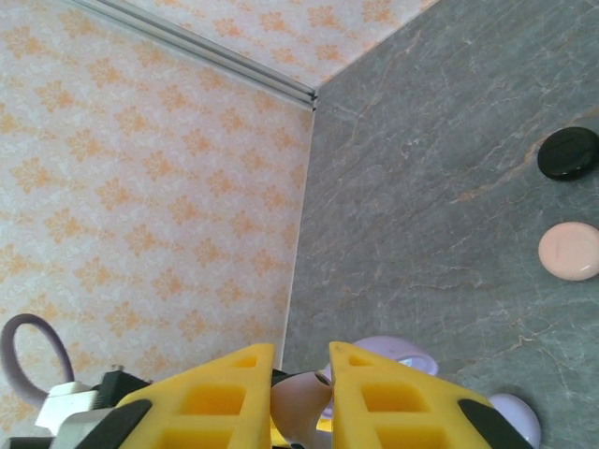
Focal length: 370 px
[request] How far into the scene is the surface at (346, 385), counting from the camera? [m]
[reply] ~0.069 m.
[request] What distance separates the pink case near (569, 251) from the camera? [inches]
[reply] ~11.9 in.
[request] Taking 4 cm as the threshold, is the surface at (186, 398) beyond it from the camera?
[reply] Yes.
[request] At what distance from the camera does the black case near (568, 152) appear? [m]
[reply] ~0.319 m.
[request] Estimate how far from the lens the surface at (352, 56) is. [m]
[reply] ~0.715 m.
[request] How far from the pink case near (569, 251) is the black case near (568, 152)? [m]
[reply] ~0.088 m.
